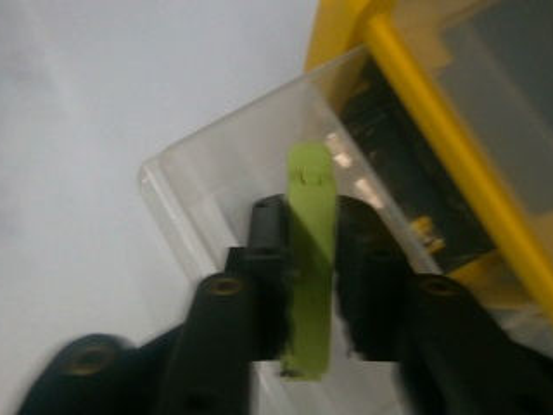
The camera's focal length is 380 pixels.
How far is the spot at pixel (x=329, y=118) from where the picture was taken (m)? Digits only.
0.149

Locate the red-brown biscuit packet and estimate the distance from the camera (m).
No red-brown biscuit packet visible

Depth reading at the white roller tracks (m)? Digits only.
Not in frame

